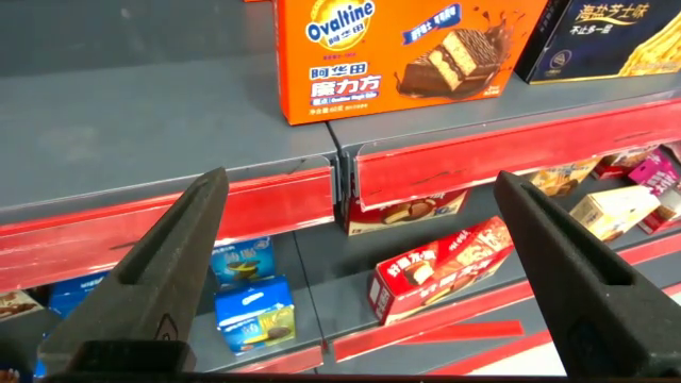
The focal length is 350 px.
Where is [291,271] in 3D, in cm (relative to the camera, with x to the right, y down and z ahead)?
(-8.4, 14.1, 60.3)

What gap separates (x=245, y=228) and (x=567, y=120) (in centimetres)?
25.6

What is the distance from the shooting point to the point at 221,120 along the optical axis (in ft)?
0.81

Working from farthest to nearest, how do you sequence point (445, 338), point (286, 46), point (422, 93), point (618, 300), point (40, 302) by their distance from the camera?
point (445, 338) → point (40, 302) → point (422, 93) → point (286, 46) → point (618, 300)

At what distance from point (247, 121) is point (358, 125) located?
0.08m

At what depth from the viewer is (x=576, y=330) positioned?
80mm

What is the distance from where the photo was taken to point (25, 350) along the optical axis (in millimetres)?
511

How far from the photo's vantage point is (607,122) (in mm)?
279

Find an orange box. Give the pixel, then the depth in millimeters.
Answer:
[384, 53], 221 millimeters

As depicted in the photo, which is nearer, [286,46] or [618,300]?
[618,300]

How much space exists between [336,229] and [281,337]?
0.22 meters

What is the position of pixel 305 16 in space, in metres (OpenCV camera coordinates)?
(-0.018, -0.096, 0.189)

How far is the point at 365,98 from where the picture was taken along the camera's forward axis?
0.24 metres

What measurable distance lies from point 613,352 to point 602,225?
707 mm

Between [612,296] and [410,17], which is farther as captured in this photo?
[410,17]

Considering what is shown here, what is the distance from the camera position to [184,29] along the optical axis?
1.082 ft

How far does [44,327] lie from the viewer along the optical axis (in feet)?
1.74

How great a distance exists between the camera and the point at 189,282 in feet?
0.30
